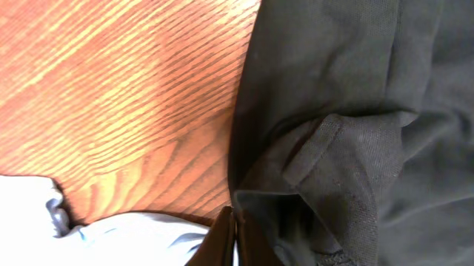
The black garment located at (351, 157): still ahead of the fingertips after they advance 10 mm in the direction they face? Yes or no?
Yes
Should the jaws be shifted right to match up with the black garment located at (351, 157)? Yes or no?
Yes
